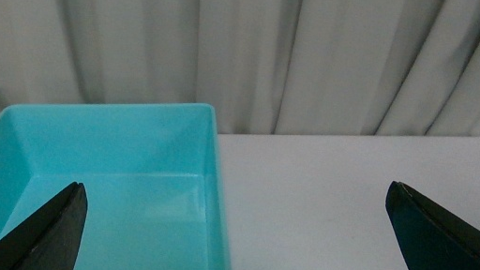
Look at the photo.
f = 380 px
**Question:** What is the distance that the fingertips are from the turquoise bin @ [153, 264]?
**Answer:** About 303 mm.

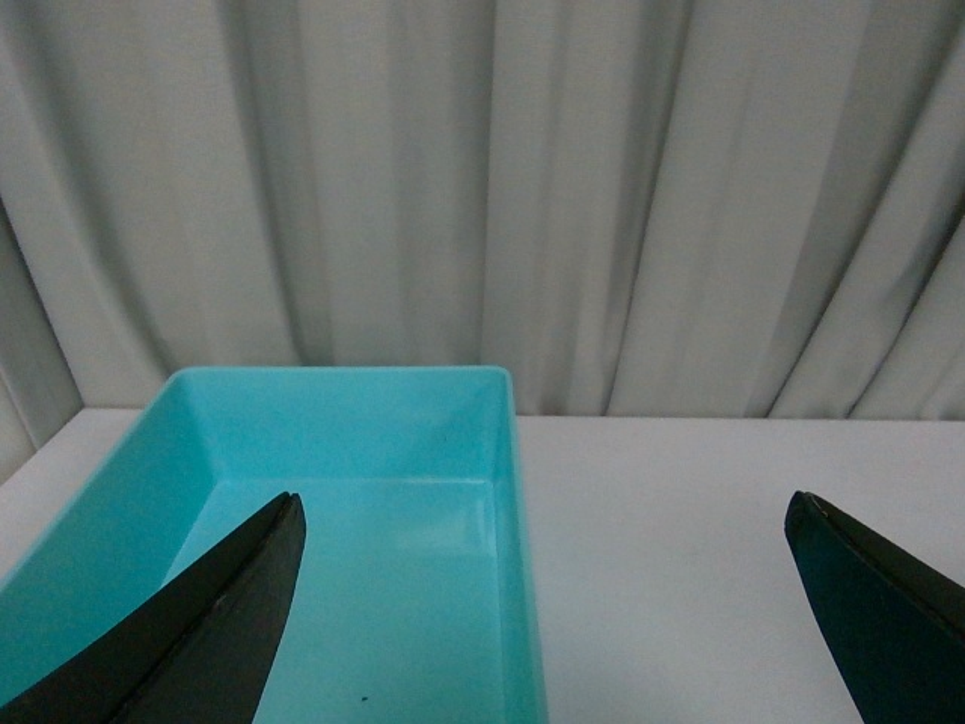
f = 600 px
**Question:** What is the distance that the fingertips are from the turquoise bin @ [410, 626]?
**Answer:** About 299 mm.

